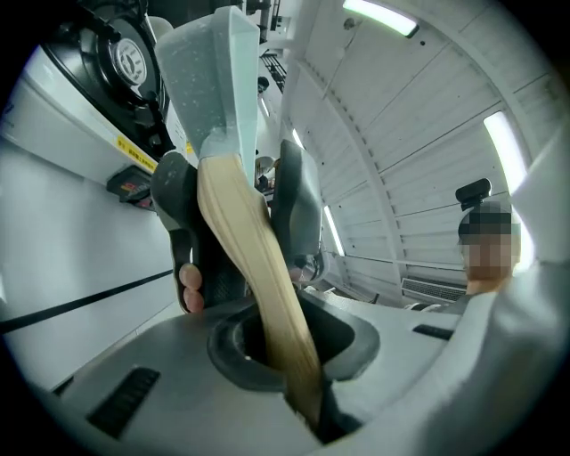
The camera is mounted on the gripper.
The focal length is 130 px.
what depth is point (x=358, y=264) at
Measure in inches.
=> About 119.4 in
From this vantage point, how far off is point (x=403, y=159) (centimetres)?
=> About 134.0 cm
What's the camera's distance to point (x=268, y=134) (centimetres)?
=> About 413.3 cm
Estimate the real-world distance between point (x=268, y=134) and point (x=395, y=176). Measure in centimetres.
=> About 421.9 cm
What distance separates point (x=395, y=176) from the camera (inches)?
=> About 60.6 in
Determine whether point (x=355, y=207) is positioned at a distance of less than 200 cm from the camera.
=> No
